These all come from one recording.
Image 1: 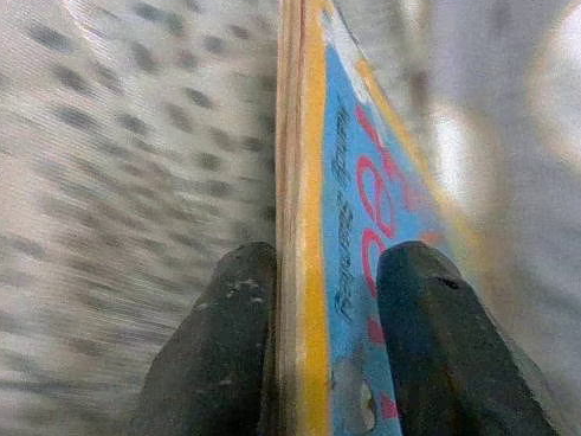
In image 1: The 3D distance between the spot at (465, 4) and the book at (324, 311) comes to 10.8 in.
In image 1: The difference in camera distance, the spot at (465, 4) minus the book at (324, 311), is 8.3 in.
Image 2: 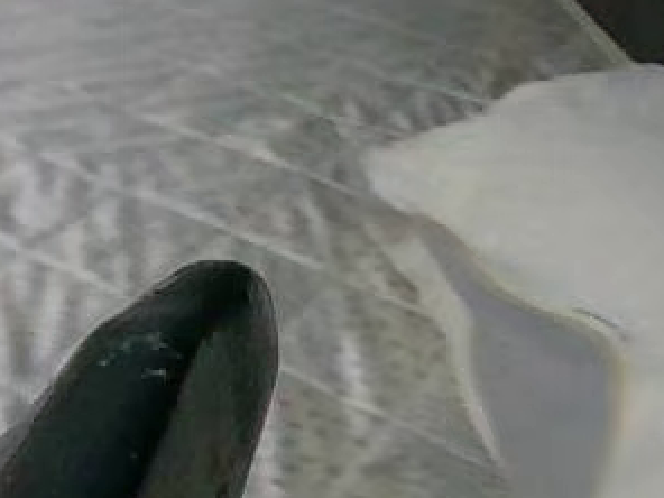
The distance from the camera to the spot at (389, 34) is 36.2 in.
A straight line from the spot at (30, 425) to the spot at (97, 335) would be 0.5 in long.
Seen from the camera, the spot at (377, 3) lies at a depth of 38.2 in.
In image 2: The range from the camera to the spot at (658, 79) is 22.1 in.
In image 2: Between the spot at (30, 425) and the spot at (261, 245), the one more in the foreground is the spot at (30, 425).
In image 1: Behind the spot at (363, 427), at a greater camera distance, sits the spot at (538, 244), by 6.1 in.
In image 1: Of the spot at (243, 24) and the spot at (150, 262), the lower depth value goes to the spot at (150, 262).
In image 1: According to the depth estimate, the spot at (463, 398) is 2.3 in from the camera.
